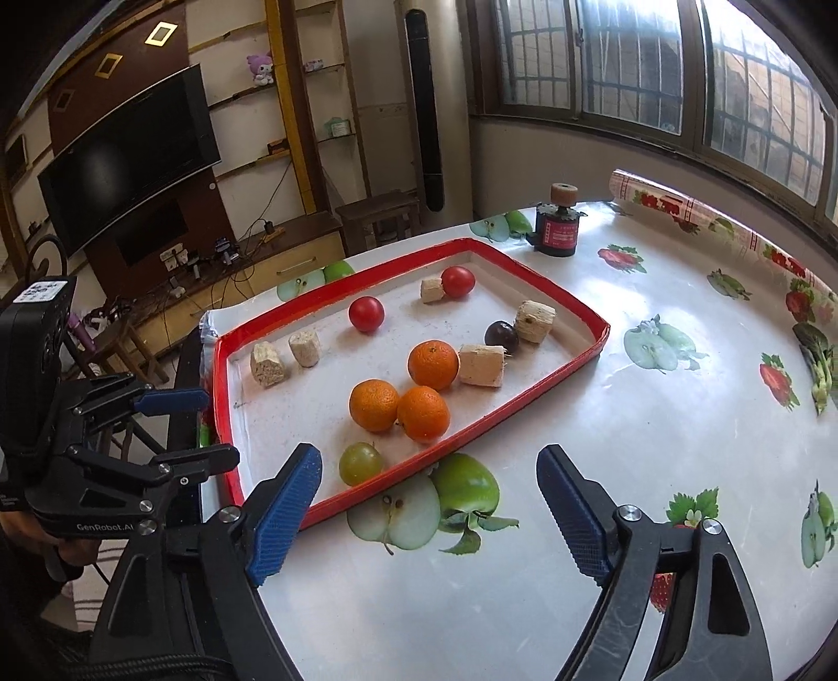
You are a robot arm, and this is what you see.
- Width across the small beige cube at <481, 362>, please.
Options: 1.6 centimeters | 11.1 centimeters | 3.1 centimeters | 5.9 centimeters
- 3.1 centimeters
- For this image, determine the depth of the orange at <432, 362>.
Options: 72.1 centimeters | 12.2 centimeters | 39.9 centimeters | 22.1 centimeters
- 22.1 centimeters
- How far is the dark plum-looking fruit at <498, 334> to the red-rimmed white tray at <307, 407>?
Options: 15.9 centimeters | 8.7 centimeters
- 15.9 centimeters
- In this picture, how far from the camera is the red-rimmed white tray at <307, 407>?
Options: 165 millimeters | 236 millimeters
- 236 millimeters
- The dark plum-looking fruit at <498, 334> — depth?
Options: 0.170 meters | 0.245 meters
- 0.245 meters
